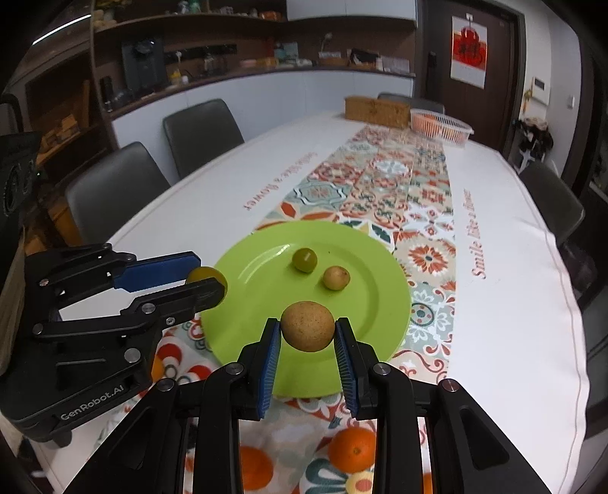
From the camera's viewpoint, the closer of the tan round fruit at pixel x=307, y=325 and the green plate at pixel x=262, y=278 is the tan round fruit.
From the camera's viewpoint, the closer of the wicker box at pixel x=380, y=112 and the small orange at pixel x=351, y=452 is the small orange.
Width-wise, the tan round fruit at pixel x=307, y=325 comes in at 2.6 centimeters.
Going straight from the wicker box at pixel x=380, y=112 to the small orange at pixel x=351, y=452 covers 96.7 centimeters.
